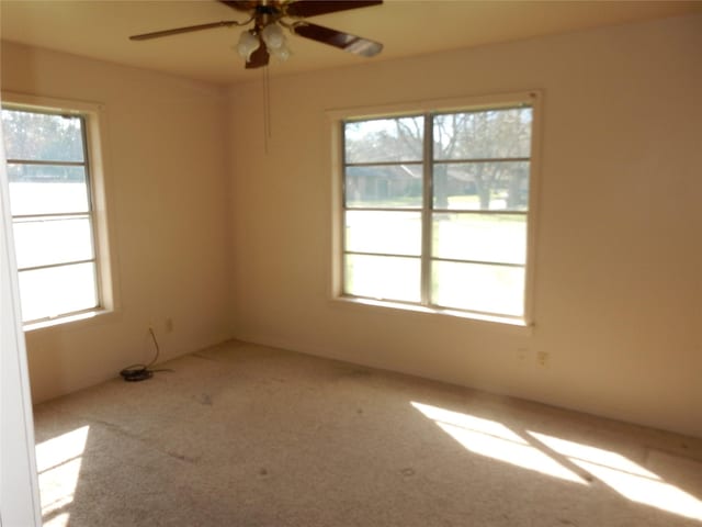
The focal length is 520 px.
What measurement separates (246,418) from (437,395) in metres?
1.41

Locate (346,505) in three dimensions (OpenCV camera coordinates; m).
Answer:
(-0.02, 1.19, 2.54)

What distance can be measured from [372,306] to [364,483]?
187 centimetres

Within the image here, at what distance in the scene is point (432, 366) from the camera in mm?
4188

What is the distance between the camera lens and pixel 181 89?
4570 mm

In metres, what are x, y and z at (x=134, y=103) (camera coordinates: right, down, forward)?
(-1.77, -1.30, 4.21)

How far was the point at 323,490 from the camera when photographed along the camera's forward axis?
2.67m

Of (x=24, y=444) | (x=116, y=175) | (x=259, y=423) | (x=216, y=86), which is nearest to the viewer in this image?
(x=24, y=444)

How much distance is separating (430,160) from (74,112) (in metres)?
2.74

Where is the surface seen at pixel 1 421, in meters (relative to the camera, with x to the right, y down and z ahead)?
(-0.37, 0.17, 0.55)

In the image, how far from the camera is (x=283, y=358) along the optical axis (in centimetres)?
472

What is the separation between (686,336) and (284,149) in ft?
11.2

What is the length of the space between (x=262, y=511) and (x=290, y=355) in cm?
235

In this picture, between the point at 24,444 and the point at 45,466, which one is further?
the point at 45,466

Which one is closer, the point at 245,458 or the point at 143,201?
the point at 245,458

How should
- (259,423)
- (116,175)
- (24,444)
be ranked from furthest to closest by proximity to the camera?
(116,175) > (259,423) > (24,444)

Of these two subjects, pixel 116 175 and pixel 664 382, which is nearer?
pixel 664 382

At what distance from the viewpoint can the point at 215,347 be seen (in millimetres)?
5043

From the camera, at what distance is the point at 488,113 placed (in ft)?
12.5

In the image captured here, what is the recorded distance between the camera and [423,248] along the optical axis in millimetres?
4207

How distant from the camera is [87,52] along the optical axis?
3717mm

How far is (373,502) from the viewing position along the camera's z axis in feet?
8.43

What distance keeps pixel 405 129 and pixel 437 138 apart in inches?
11.6
